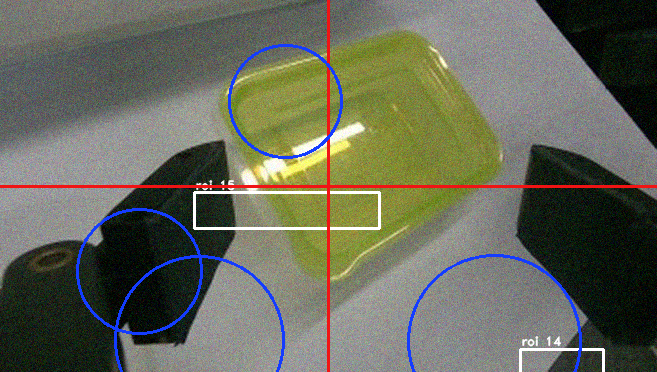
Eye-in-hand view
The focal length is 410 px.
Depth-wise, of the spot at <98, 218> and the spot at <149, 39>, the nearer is the spot at <98, 218>.
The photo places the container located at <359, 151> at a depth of 27.1 cm.
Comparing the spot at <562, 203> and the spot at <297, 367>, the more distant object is the spot at <297, 367>.
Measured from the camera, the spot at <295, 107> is 26.1 cm away.
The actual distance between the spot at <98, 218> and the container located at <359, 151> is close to 15.3 cm.
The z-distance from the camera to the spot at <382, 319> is 23.5 cm.
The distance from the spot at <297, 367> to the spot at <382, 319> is 5.5 cm.
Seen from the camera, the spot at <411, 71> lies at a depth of 26.7 cm.
